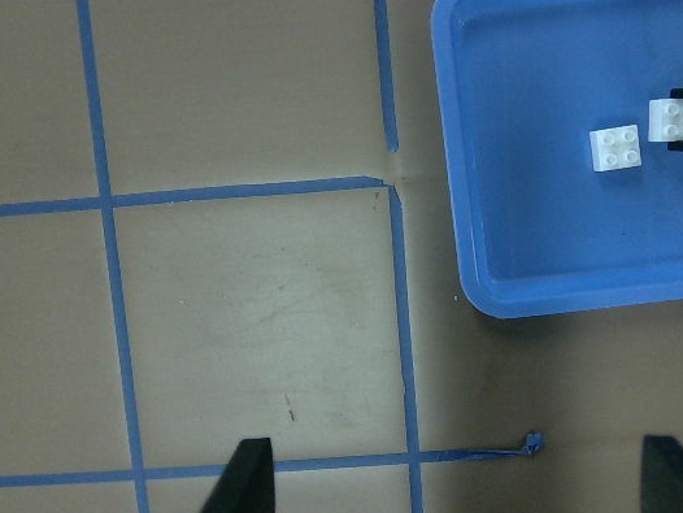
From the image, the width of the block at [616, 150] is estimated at 36 mm.
